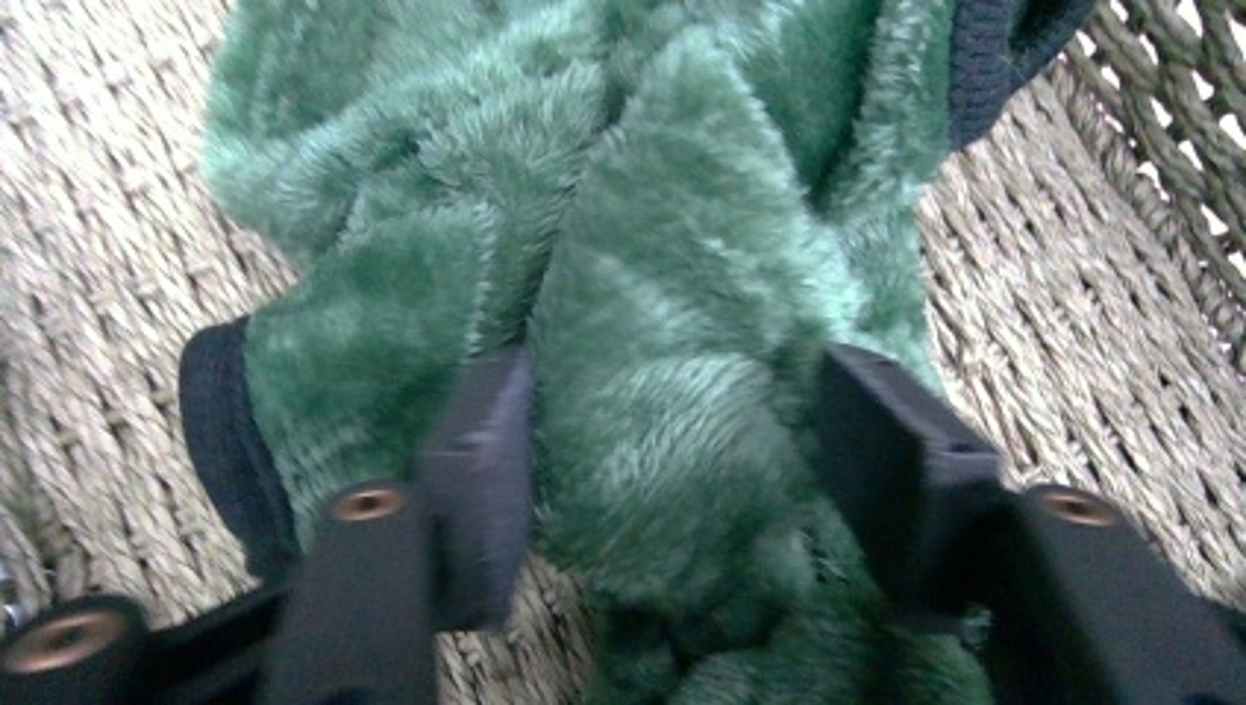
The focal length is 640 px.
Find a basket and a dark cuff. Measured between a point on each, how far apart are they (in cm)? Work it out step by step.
Basket: at (89, 221), depth ≈ 14.5 cm
Dark cuff: at (221, 442), depth ≈ 9.7 cm
Gap across the image ≈ 7.5 cm
Depth gap = 14.5 - 9.7 = 4.8 cm
Distance = √(gap across the image² + depth gap²) = √(7.5² + 4.8²) = 8.9 cm
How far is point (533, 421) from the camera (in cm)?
9.7
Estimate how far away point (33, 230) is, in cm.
14.4
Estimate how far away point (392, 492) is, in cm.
6.8
